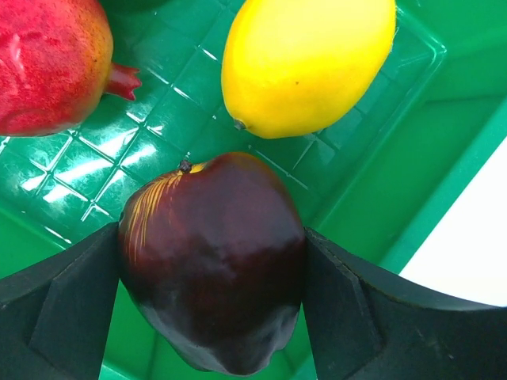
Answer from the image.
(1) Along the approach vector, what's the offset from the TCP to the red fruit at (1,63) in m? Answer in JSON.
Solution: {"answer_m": 0.023}
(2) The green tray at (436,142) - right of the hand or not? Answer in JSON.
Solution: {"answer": true}
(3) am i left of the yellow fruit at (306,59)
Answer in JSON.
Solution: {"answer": true}
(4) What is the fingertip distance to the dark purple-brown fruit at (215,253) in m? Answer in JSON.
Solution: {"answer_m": 0.043}
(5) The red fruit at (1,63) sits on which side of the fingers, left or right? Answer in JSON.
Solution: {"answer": "left"}
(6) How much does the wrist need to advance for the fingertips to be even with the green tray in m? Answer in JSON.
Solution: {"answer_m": 0.037}
